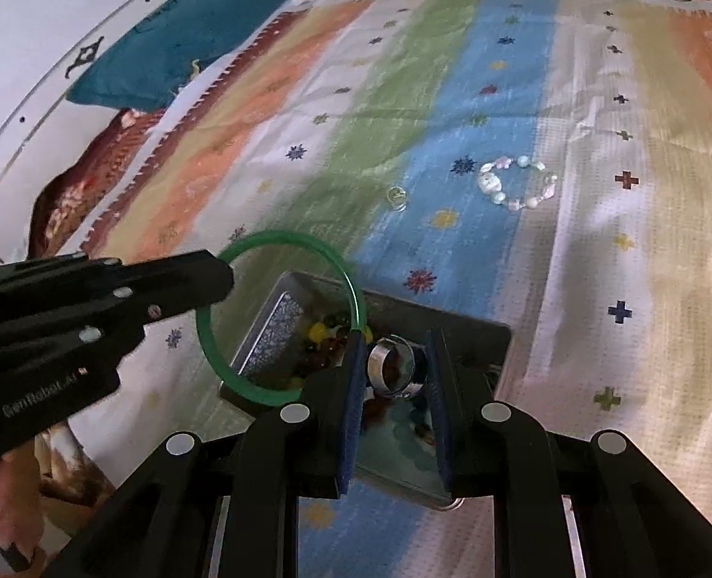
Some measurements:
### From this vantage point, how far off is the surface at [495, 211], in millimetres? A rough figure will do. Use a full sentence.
The range from the camera to the surface at [495, 211] is 268 mm.

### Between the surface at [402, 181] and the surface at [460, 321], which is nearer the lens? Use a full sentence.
Depth-wise, of the surface at [460, 321] and the surface at [402, 181], the nearer is the surface at [460, 321].

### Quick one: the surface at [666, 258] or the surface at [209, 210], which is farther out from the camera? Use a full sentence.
Of the surface at [209, 210] and the surface at [666, 258], the camera is farther from the surface at [209, 210].

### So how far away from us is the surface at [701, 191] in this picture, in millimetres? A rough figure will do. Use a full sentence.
The distance from the camera to the surface at [701, 191] is 196 mm.

